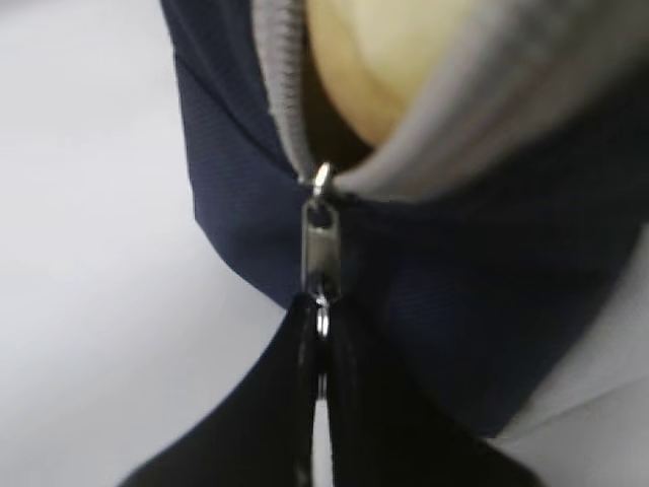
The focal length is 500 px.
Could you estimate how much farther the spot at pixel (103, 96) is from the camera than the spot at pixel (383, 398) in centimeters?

by 21.2 centimetres

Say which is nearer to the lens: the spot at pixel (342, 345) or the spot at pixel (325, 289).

The spot at pixel (342, 345) sits closer.

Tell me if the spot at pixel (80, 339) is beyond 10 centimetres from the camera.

yes

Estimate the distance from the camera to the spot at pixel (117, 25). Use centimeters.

34.3 centimetres, roughly.

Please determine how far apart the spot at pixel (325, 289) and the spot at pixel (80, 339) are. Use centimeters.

Around 11.8 centimetres.

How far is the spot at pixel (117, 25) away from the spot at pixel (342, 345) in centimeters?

They're about 33.0 centimetres apart.

